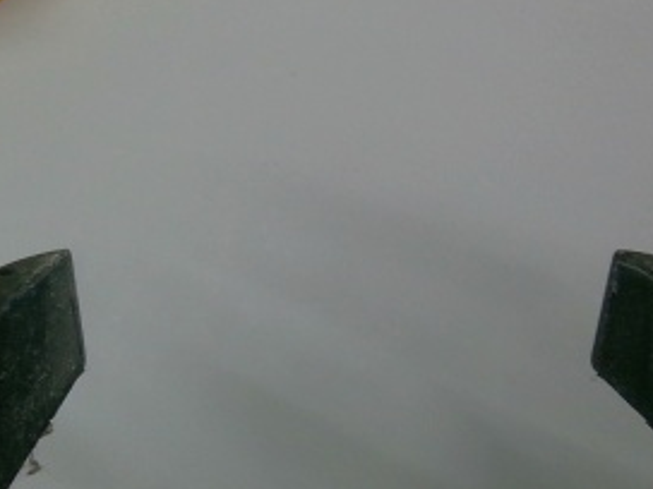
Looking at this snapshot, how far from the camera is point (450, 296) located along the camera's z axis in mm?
141

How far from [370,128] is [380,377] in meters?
0.091

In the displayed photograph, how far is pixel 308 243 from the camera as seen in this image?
0.502 ft

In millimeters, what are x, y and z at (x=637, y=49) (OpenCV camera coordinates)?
(118, -75, 204)

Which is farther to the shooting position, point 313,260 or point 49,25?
point 49,25

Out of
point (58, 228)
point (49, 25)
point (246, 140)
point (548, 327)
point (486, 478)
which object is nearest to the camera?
point (486, 478)

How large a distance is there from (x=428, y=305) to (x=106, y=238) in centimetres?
9.7

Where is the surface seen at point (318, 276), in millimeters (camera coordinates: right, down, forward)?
(-3, 9, 146)

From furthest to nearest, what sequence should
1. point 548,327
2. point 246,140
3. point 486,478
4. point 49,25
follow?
point 49,25, point 246,140, point 548,327, point 486,478

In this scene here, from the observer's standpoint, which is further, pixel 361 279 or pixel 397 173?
pixel 397 173

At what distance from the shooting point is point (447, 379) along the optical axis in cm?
12.7

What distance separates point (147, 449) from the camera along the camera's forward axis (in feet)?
0.386

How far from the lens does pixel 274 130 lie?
184 mm

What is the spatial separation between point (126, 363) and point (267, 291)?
41mm

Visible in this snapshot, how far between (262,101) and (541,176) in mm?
100

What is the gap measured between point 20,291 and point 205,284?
75 mm

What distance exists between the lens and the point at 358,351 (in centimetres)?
13.2

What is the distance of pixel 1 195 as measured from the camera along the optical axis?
0.555 feet

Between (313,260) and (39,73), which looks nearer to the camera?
(313,260)

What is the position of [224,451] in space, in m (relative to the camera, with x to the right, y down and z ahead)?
(-0.023, 0.047, 0.117)

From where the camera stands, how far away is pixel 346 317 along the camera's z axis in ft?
0.453

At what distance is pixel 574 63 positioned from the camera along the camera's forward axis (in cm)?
20.0

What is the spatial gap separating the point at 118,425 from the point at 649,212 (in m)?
0.156
